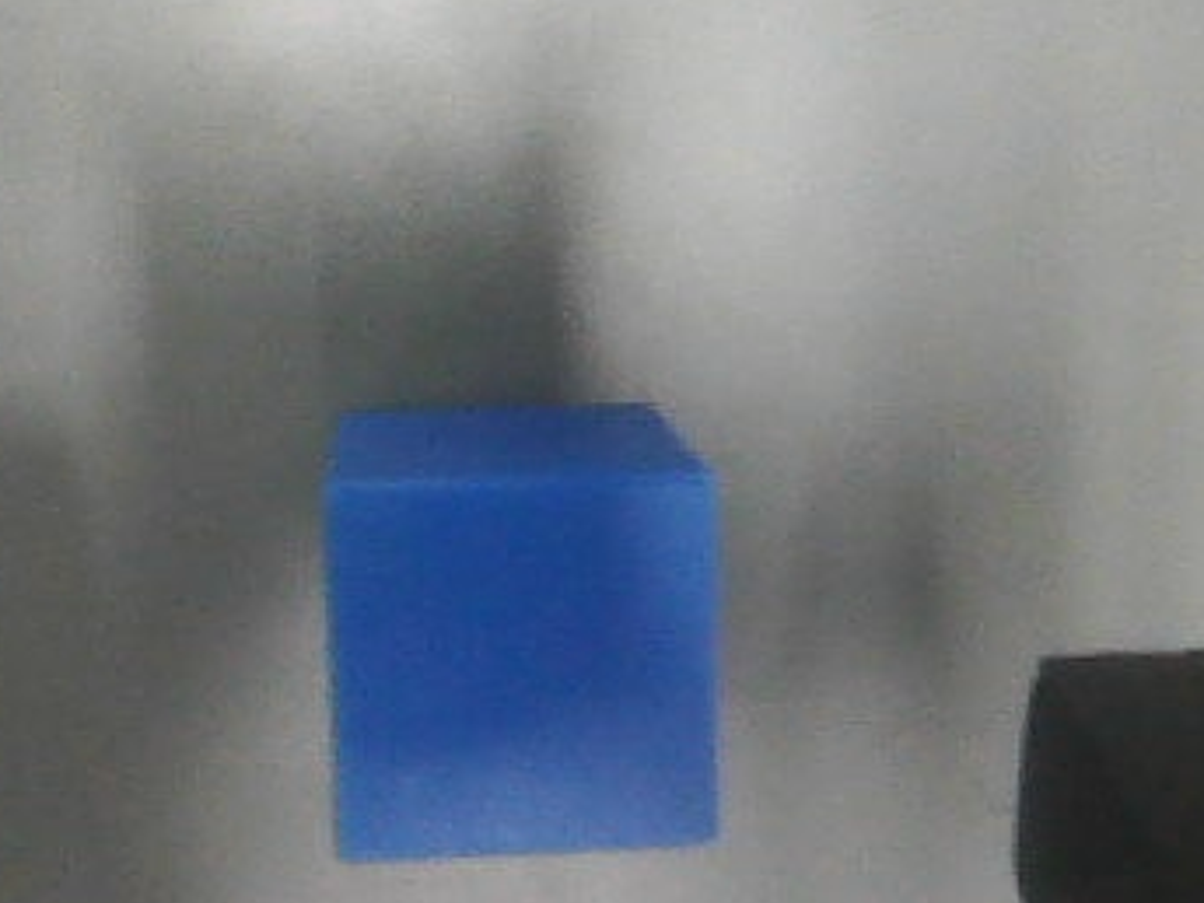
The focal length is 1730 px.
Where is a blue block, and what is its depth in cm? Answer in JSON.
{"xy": [519, 551], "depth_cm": 15.3}
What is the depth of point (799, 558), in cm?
19.6
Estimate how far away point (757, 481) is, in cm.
19.4
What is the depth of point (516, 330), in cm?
18.8
